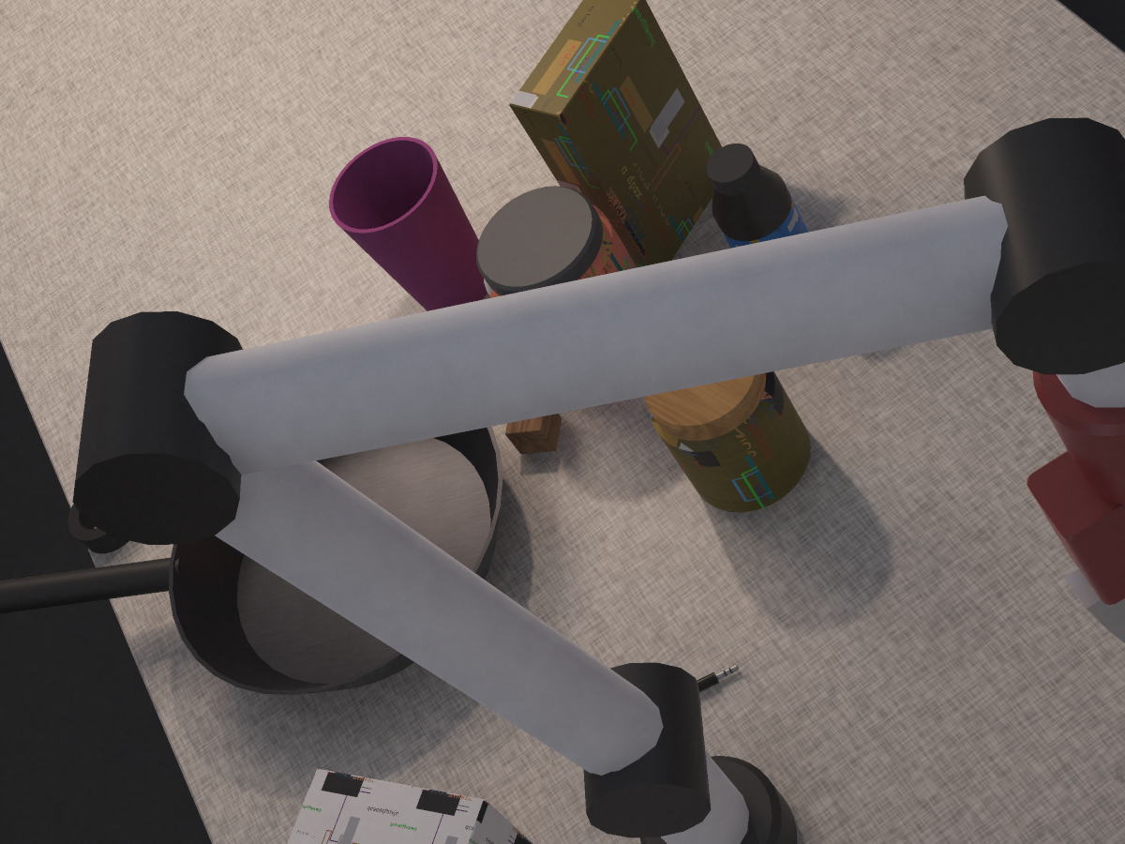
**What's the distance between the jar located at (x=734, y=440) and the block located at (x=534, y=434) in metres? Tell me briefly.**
Best guess: 0.18 m.

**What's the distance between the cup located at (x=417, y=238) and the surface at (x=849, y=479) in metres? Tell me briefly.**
Best guess: 0.33 m.

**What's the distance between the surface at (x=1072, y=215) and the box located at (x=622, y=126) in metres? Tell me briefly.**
Best guess: 0.61 m.

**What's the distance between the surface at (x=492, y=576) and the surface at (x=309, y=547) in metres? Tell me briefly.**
Best guess: 0.47 m.

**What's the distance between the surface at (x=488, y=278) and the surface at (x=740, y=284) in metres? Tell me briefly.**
Best guess: 0.54 m.

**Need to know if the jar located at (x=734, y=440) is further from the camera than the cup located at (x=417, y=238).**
no

